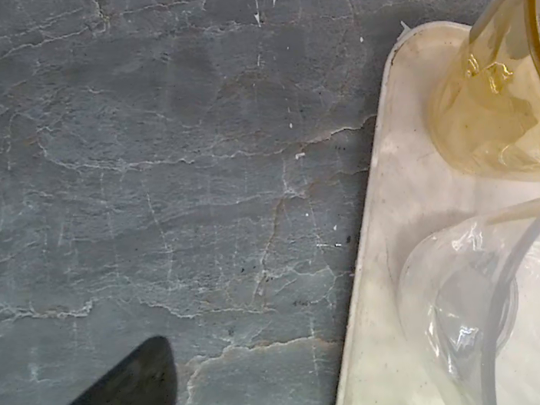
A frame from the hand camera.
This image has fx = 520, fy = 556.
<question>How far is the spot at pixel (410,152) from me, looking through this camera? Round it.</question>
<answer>About 26cm</answer>
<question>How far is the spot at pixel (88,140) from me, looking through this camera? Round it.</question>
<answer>About 26cm</answer>
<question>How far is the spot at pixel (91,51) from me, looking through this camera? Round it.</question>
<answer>About 27cm</answer>
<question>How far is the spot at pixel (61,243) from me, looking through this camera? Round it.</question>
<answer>About 26cm</answer>
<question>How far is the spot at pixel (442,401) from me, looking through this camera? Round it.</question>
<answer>About 25cm</answer>
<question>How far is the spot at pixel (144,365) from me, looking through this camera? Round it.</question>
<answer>About 10cm</answer>
